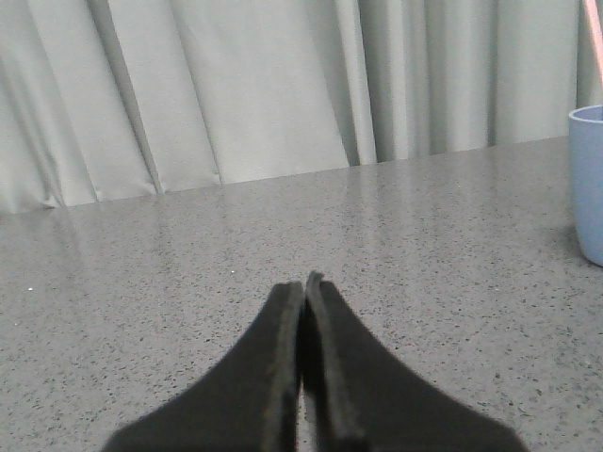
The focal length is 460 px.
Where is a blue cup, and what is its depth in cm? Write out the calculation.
Position in the image: (589, 225)
Edges: (586, 107), (586, 257)
Size in the image = 257 - 107 = 150 px
True size: about 10.7 cm
Distance = focal length * true size / size in the image = 460 * 10.7 / 150 = 32.8 cm
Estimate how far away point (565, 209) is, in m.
0.434
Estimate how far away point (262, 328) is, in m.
0.091
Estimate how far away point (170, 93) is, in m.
0.636
